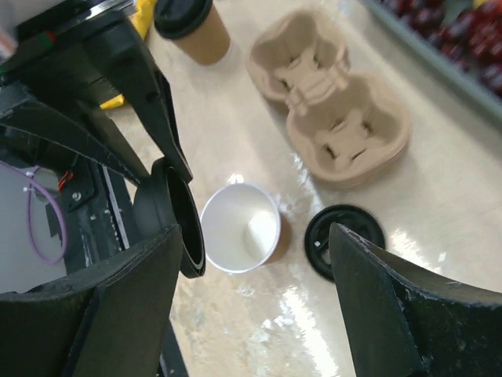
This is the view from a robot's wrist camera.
**Question:** Check whether the end effector's approach axis comes within 5 centimetres of the lid at pixel (178, 17).
**Answer:** No

**Question:** Where is the grey tray at pixel (464, 84) left-right relative to the gripper fingers, and how far? Roughly is fine. Don't use digits.
**Answer:** Nineteen centimetres to the right

**Question:** find the forward offset of the lid at pixel (178, 17) from the fingertips along the tool axis
Roughly is fine. Don't use digits.
**Answer:** Thirty-three centimetres

**Question:** Distance the end effector must still advance to draw level with the grey tray at pixel (464, 84)? Roughly is fine. Don't use digits.
**Answer:** Seventeen centimetres

